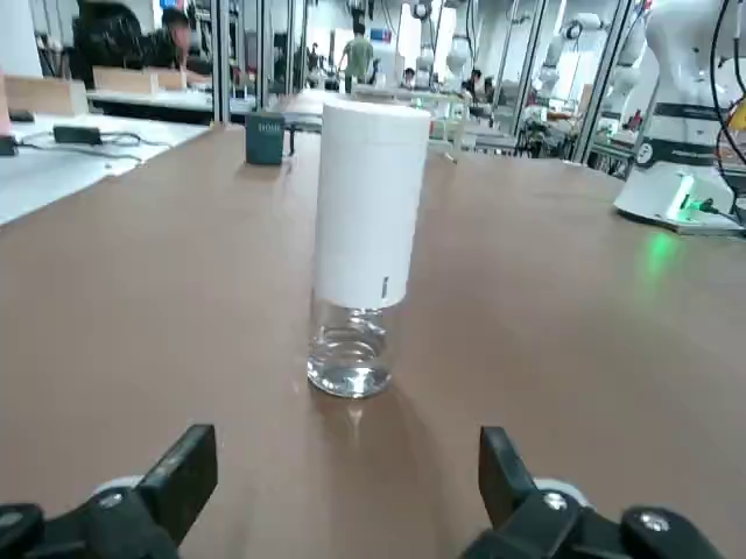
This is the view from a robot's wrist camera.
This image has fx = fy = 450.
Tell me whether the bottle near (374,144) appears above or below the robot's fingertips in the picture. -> Above.
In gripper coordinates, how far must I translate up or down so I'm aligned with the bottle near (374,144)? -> Up by 4.4 in.
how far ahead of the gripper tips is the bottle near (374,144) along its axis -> ~3.6 in.
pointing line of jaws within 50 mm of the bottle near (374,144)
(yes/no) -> No.
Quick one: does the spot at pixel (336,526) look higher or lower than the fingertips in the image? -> Lower.
